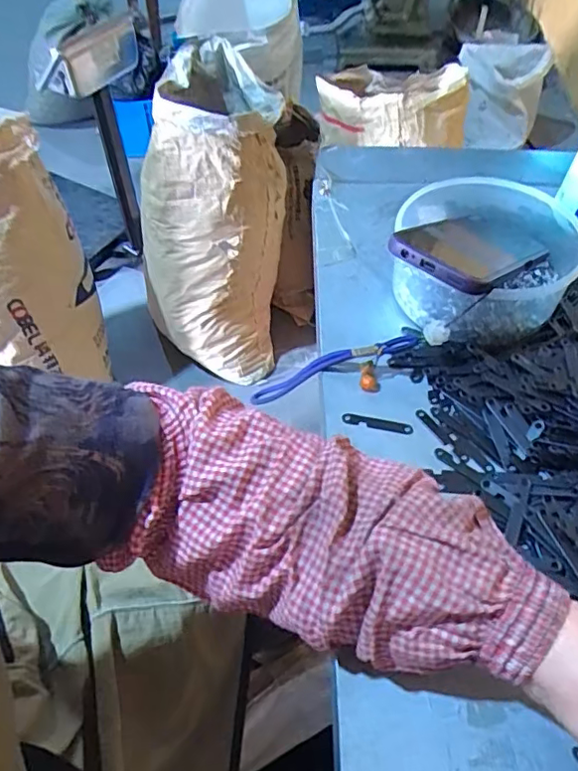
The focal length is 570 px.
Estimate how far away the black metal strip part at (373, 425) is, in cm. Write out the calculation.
Edges: (341, 418), (413, 430)
Physical span ≈ 5.5 cm
Span in pixels = √((413 − 341)² + (430 − 418)²) = 73 px
Depth = focal length × physical span / span in pixels = 570 × 5.5 / 73 = 42.9 cm
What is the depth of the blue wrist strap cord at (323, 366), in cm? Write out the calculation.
Edges: (250, 398), (419, 333)
Physical span ≈ 14.6 cm
Span in pixels = √((419 − 250)² + (398 − 333)²) = 181 px
Depth = focal length × physical span / span in pixels = 570 × 14.6 / 181 = 46.0 cm
